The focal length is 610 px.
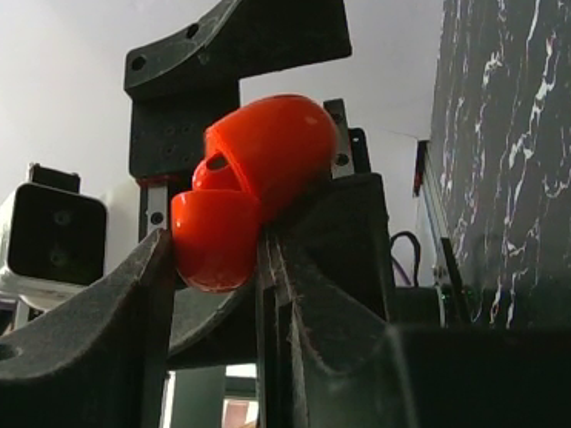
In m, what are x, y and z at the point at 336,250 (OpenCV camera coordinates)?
(0.014, 0.010, 0.169)

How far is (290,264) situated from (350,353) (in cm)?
4.1

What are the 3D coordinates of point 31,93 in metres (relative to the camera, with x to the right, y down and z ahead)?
(-0.381, -0.181, 0.874)

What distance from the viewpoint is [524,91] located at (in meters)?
0.412

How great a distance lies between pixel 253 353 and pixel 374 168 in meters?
0.723

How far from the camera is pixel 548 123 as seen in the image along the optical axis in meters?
0.365

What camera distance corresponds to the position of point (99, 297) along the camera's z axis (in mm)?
94

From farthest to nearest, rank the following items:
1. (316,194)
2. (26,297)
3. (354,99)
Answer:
(354,99), (26,297), (316,194)

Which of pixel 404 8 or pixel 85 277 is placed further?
pixel 404 8

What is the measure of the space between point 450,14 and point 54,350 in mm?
686

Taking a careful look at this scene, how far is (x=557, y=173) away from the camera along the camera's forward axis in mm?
352

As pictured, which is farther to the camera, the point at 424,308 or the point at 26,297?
the point at 424,308

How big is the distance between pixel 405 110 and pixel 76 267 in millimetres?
662

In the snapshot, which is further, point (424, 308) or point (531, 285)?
point (424, 308)

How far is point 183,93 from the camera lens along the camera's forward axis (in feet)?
0.869

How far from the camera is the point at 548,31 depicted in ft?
1.194

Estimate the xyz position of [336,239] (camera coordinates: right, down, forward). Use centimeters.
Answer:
(1.3, 0.7, 16.5)

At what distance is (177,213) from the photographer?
0.134 meters

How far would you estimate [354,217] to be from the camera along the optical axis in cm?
15.9

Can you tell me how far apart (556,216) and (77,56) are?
69.5cm

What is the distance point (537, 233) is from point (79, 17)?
666 mm

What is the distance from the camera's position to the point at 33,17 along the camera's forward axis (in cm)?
80.4

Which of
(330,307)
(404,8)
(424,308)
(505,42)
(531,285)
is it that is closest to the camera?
(330,307)
